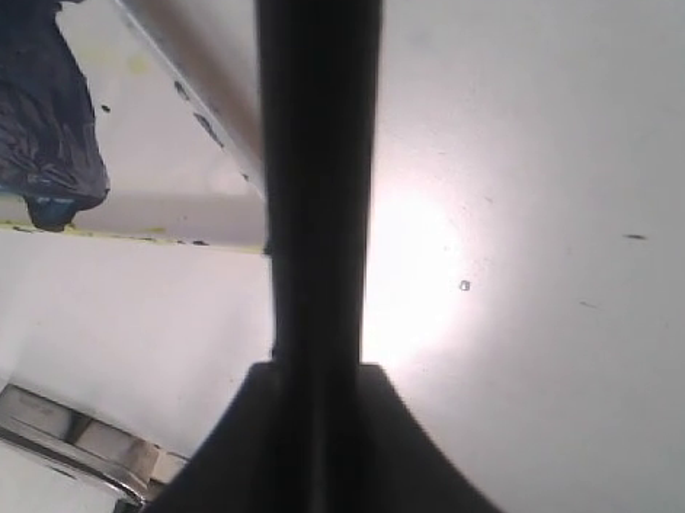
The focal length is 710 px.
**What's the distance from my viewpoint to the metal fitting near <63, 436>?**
around 33.9 inches

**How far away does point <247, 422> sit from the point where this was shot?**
around 3.5 inches

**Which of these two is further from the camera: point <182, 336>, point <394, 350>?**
point <182, 336>

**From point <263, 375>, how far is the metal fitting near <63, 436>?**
around 33.4 inches

